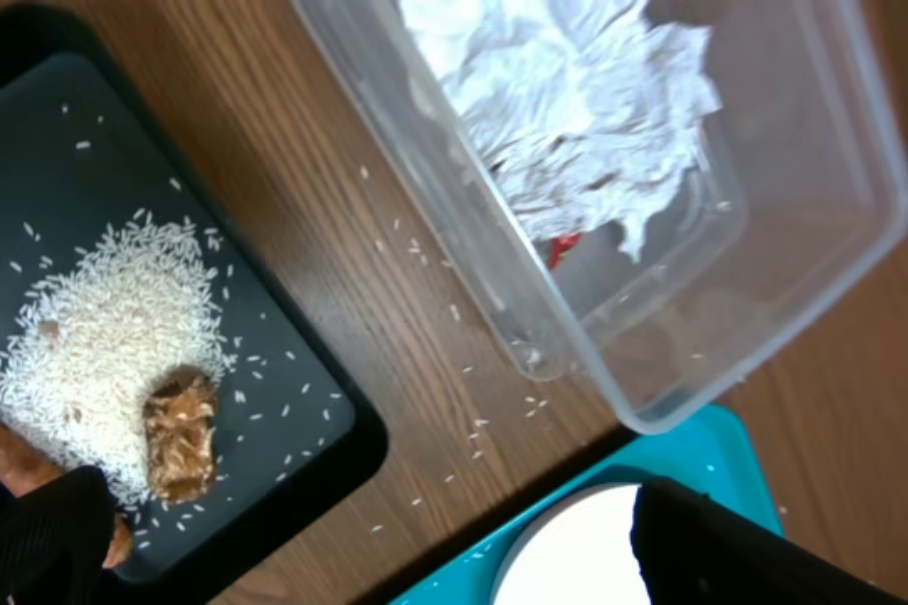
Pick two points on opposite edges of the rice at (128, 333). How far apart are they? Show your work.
Real span ≈ 14.1 cm
Edge pixels: (50, 457), (192, 234)
Apparent span = √((192 − 50)² + (457 − 234)²) = 264 px
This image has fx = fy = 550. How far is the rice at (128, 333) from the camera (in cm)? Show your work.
Depth = focal length × real span ÷ apparent span = 550 × 14.1 ÷ 264 = 29.4 cm
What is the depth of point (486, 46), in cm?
28.2
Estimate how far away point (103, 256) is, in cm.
27.7
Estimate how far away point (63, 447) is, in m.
0.29
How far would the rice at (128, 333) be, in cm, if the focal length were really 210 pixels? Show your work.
Depth = focal length × real span ÷ apparent span = 210 × 14.1 ÷ 264 = 11.2 cm
